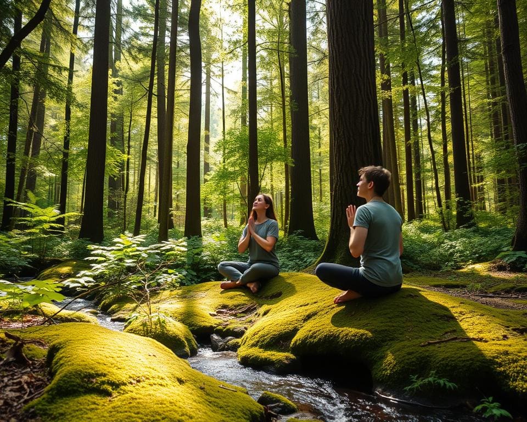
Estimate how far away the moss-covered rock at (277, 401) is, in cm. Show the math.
Endpoints: (259, 395), (295, 412)
Real size ≈ 30.1 cm
Apparent size = √((295 - 259)² + (412 - 395)²) = 40 px
Focal length ≈ 310 px
Distance = focal length · real size / apparent size = 310 · 30.1 / 40 = 233.3 cm
